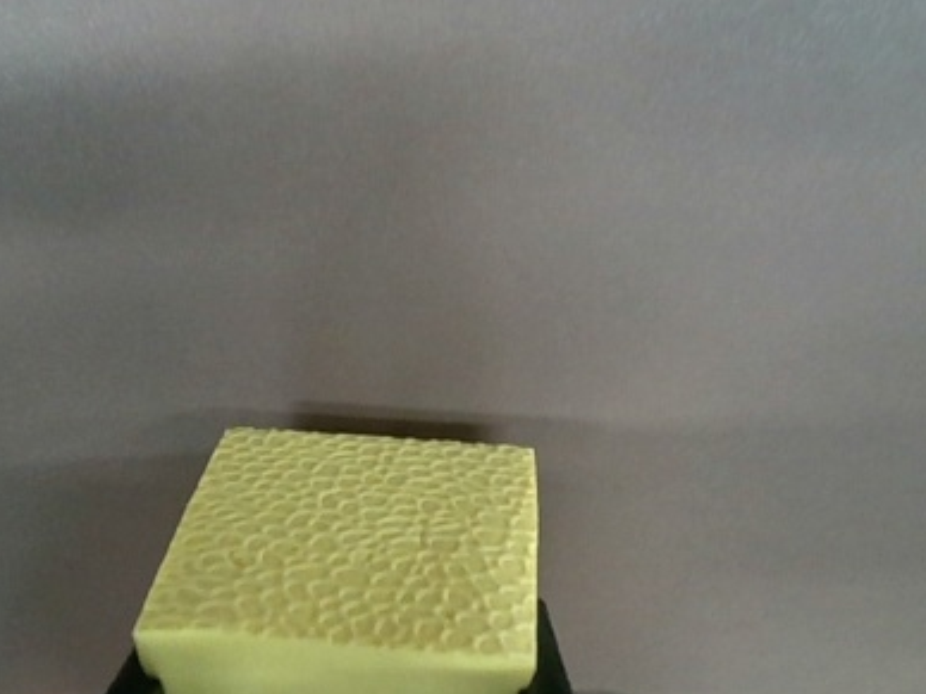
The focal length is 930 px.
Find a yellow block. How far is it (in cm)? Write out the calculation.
Position in the image: (340, 623)
Endpoints: (139, 649), (533, 655)
Size in pixels = sqrt((533 - 139)^2 + (655 - 649)^2) = 394 px
Actual size ≈ 5.5 cm
Depth = focal length * actual size / size in pixels = 930 * 5.5 / 394 = 13.0 cm
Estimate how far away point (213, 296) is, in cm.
18.9
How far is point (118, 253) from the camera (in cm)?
18.8
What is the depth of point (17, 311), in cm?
19.4
